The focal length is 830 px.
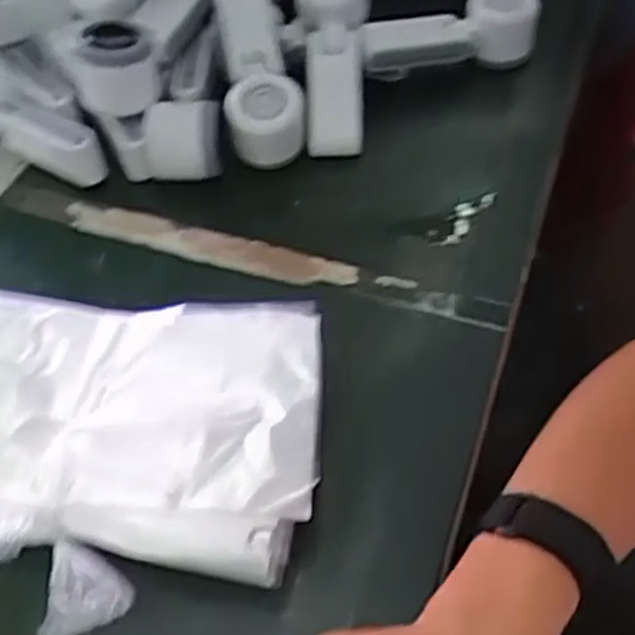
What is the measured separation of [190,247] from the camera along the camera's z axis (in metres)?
0.619

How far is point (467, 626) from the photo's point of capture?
0.366 meters

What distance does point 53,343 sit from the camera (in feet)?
1.645

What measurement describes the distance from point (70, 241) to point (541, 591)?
428 millimetres

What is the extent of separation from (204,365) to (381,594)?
171mm

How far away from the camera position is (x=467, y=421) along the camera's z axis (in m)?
0.542

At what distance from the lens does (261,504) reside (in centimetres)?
44.4

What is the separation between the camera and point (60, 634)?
1.470 ft

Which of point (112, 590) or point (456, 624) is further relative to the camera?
point (112, 590)

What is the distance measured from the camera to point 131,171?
0.653 m

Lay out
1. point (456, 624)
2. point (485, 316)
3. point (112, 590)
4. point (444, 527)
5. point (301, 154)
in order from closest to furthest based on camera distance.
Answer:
point (456, 624) < point (112, 590) < point (444, 527) < point (485, 316) < point (301, 154)

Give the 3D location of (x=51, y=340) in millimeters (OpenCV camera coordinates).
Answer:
(-161, 14, 503)

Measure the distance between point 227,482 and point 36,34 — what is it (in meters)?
0.429

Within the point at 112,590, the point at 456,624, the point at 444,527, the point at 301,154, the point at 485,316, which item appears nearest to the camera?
the point at 456,624

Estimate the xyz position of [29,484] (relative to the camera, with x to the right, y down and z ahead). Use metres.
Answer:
(-0.157, 0.091, 0.452)

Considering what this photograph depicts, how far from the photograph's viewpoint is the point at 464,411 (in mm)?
545

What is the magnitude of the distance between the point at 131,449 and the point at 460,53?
1.499 feet

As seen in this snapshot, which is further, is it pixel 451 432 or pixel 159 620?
pixel 451 432

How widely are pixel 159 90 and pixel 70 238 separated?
0.144 meters

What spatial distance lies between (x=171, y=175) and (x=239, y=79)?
9.2cm

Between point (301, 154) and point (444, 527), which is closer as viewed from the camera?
point (444, 527)

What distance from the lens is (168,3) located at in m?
0.666

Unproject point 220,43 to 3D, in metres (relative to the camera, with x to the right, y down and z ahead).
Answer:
(-0.084, -0.238, 0.720)
